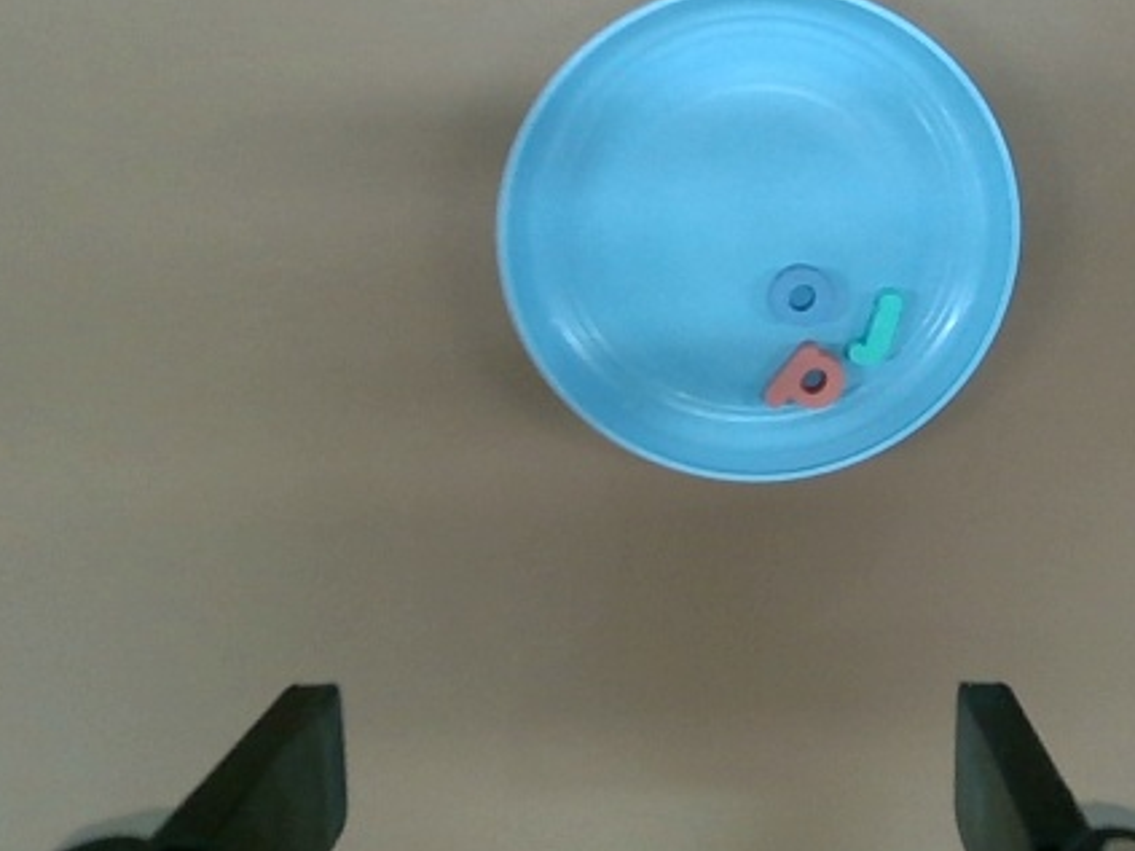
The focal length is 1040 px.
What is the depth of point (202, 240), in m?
0.42
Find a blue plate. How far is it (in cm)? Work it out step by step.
Pixel: (760, 208)
Edge pixels: (497, 230), (1018, 230)
Span in the image = 1018 - 497 = 521 px
Actual span: about 19.7 cm
Distance from the camera = focal length * actual span / span in the image = 1040 * 19.7 / 521 = 39.3 cm
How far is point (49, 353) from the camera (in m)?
0.43
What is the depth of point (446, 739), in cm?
49.7
